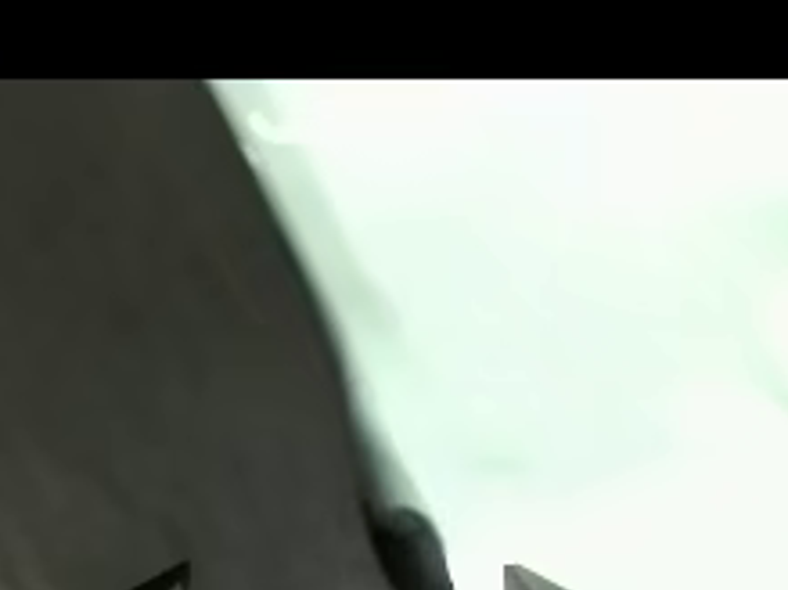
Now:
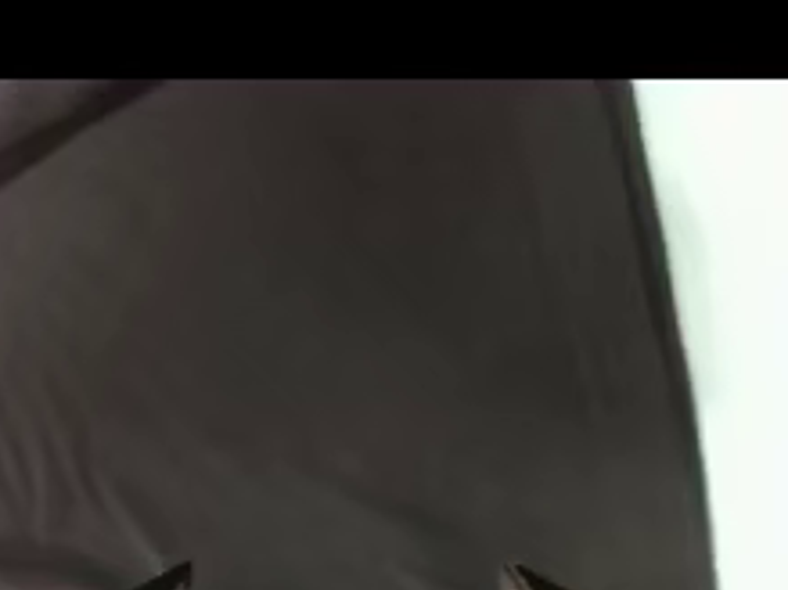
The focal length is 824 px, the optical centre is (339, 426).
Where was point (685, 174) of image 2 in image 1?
[395, 263]
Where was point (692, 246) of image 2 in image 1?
[417, 325]
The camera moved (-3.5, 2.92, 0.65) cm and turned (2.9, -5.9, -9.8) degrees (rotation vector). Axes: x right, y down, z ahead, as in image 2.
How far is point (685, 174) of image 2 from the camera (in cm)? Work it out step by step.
Same point in image 1: (395, 263)
Lens distortion: small
Corrected for the turn = (395, 263) rotated by (-2.9, 5.9, 9.8) degrees = (504, 323)
Parallax in x = 504 - 685 = -181 px
Pixels from centre = 504 - 339 = 165 px
Depth = (focal length · move right - pixels from centre · move ahead) / parallax = (824 · (-3.5) - 165 · 0.65) / (-181) = (-2884 - 107.25) / (-181) = -2991.25 / (-181) = 16.5 cm
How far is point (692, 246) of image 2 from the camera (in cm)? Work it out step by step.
Same point in image 1: (417, 325)
Lens distortion: small
Corrected for the turn = (417, 325) rotated by (-2.9, 5.9, 9.8) degrees = (516, 388)
Parallax in x = 516 - 692 = -176 px
Pixels from centre = 516 - 339 = 177 px
Depth = (focal length · move right - pixels from centre · move ahead) / parallax = (824 · (-3.5) - 177 · 0.65) / (-176) = (-2884 - 115.05) / (-176) = -2999.05 / (-176) = 17.0 cm
